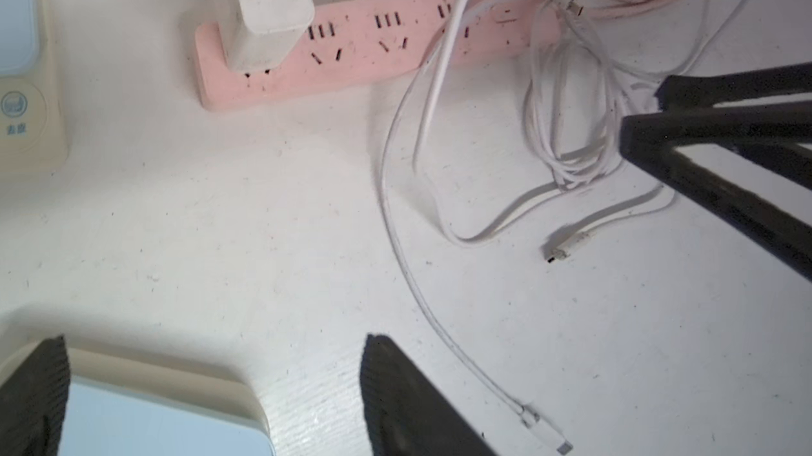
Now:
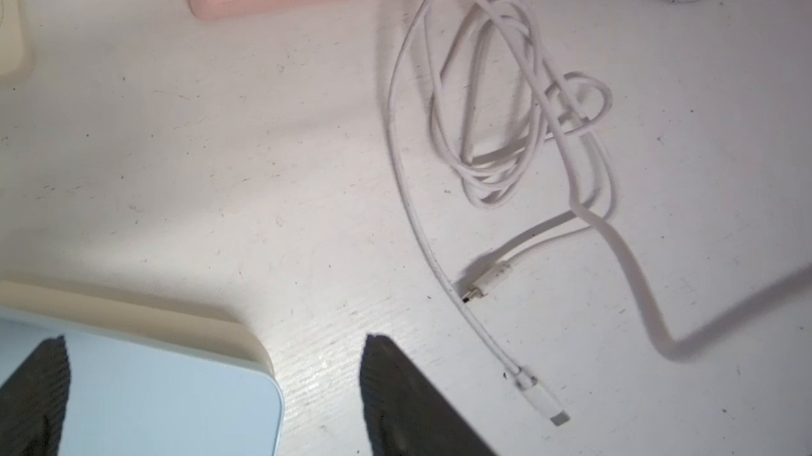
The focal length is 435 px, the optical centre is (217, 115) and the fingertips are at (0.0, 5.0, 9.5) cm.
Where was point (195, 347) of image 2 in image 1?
[198, 405]
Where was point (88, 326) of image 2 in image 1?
[108, 384]
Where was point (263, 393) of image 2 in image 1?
[258, 448]
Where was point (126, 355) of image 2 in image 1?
[138, 409]
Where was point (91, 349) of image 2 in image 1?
[109, 403]
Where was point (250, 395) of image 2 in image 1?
[246, 449]
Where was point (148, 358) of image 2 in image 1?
[157, 413]
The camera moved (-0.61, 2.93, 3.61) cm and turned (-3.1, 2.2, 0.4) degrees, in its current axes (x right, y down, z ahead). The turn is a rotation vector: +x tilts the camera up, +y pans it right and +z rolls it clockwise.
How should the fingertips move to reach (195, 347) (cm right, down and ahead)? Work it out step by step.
Match in image 1: (198, 405)
Lens distortion: small, but non-square pixels can throw off triangulation
Depth by eye ≈ 17.1 cm
Right of the camera ≈ -0.9 cm
Down from the camera ≈ 8.6 cm
From the fingertips = (right, down, depth) − fingertips = (-0.9, 8.6, 17.1) − (0.0, 5.0, 9.5) = (-0.9, 3.6, 7.6) cm
Would closing now pinch that exact spot? no
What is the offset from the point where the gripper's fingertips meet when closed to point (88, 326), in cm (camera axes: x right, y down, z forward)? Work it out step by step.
Match in image 1: (108, 384)
Lens distortion: small, but non-square pixels can throw off triangulation
Depth by eye ≈ 16.1 cm
Right of the camera ≈ -4.8 cm
Down from the camera ≈ 7.3 cm
From the fingertips = (right, down, depth) − fingertips = (-4.8, 7.3, 16.1) − (0.0, 5.0, 9.5) = (-4.8, 2.3, 6.6) cm
Would closing now pinch that exact spot? no
